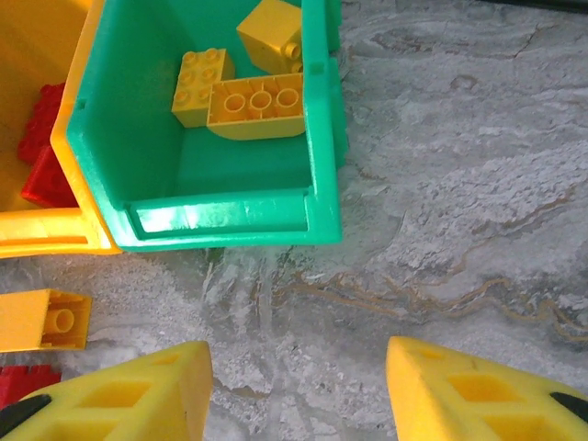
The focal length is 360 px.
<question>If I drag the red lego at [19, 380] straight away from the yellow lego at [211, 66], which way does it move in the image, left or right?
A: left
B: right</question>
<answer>A</answer>
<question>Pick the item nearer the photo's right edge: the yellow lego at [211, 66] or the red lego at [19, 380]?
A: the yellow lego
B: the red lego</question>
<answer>A</answer>
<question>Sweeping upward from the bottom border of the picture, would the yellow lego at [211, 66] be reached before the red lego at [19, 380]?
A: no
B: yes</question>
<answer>A</answer>
